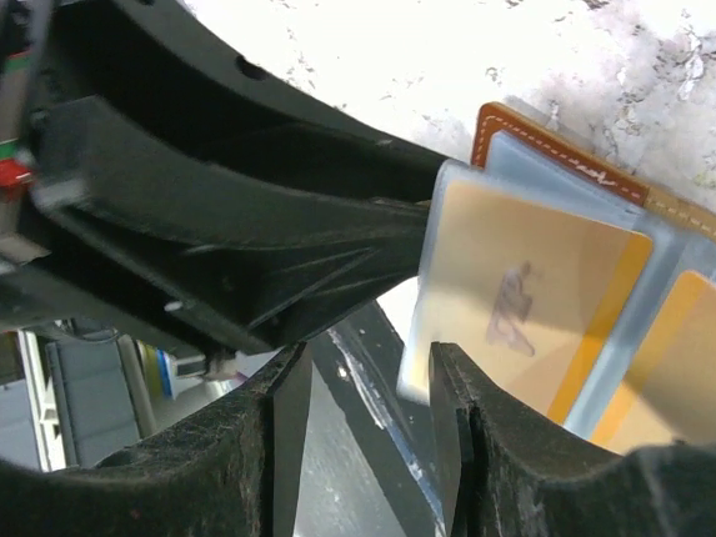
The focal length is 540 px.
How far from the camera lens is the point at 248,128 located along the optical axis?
150 mm

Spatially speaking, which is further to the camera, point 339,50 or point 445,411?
point 339,50

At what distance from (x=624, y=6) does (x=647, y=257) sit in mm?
62

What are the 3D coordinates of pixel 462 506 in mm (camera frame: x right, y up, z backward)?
(19, -43, -96)

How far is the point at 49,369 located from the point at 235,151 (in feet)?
7.453

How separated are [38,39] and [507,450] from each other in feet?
0.390

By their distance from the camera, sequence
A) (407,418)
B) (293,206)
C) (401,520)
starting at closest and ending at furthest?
(293,206) < (407,418) < (401,520)

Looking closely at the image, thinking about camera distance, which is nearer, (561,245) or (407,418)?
(561,245)

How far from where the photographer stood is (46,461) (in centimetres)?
187.6

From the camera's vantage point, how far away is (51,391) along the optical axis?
2.027 m

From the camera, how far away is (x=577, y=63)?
0.474 ft

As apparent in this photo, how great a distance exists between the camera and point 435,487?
0.947 feet

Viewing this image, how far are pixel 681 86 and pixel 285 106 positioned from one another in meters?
0.099

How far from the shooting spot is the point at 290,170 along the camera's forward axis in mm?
165

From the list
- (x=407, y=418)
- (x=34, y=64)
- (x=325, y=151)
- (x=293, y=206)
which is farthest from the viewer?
(x=407, y=418)

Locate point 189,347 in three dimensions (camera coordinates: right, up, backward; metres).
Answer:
(-0.050, -0.024, -0.164)

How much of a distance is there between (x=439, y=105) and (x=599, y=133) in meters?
0.074

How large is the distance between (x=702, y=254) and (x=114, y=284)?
14.0cm

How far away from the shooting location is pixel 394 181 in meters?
0.173

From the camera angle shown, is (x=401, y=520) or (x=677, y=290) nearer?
(x=677, y=290)

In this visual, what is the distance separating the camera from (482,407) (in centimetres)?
9.1

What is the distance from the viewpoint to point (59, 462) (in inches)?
74.09

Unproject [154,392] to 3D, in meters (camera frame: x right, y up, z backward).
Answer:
(-0.781, -0.481, -2.130)
